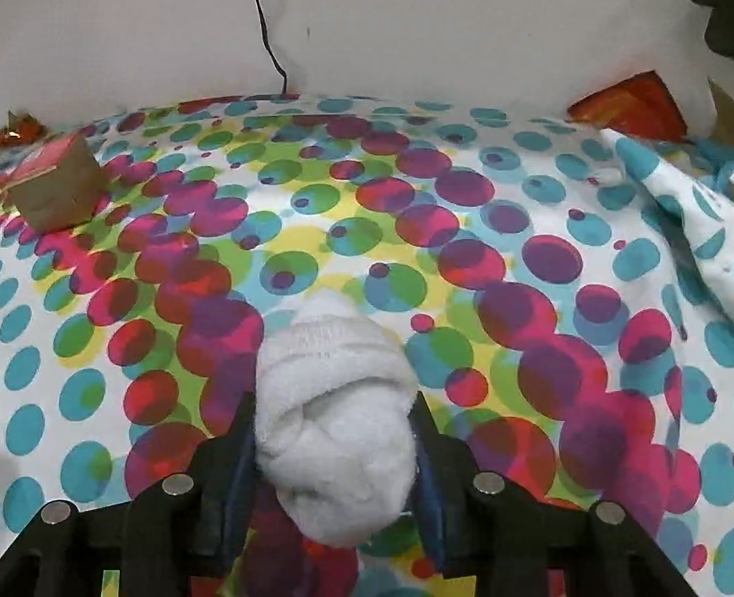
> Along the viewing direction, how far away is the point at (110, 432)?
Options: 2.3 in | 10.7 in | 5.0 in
5.0 in
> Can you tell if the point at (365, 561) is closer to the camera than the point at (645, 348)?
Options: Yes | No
Yes
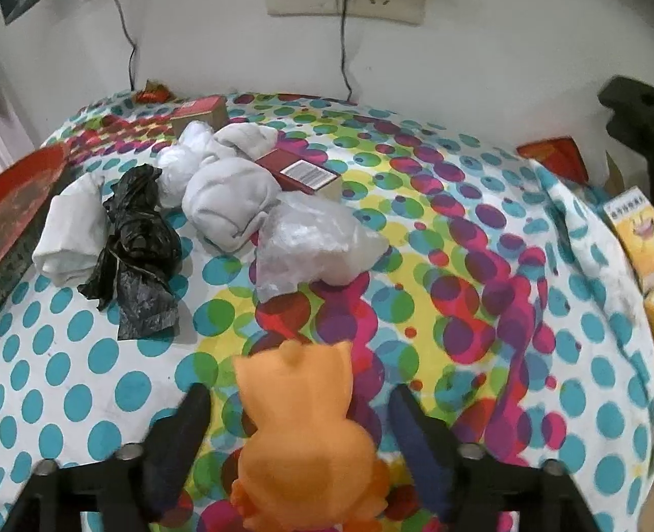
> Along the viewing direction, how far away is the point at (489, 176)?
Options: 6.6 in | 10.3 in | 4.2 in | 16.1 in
10.3 in
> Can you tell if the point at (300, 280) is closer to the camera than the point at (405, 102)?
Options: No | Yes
Yes
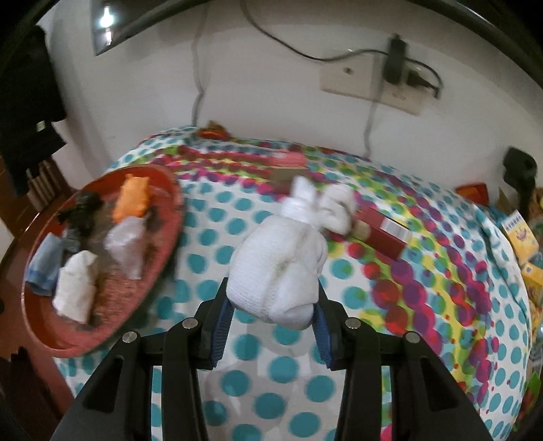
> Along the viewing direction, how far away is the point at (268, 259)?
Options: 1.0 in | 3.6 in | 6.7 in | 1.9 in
3.6 in
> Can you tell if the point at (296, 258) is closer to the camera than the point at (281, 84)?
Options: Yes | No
Yes
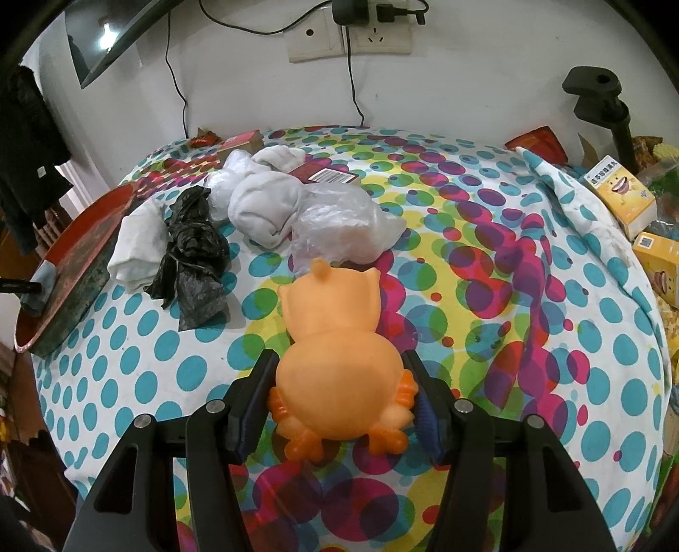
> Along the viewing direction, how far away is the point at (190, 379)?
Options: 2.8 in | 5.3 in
5.3 in
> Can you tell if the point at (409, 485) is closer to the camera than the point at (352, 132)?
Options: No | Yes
Yes
